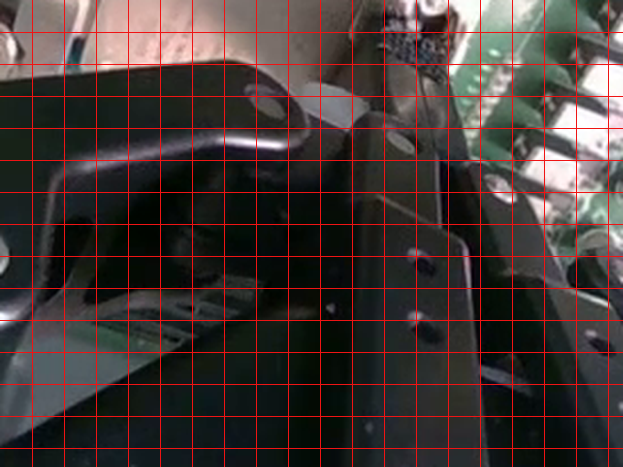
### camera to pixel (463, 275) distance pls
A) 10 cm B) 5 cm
A

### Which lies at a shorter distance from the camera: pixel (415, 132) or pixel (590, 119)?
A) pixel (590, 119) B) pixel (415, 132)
B

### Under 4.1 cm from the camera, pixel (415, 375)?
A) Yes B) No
B

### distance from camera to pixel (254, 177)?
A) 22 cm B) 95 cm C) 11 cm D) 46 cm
C

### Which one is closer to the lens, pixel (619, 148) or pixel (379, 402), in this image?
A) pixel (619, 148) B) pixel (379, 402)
B

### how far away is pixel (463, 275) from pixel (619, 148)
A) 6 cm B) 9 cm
B

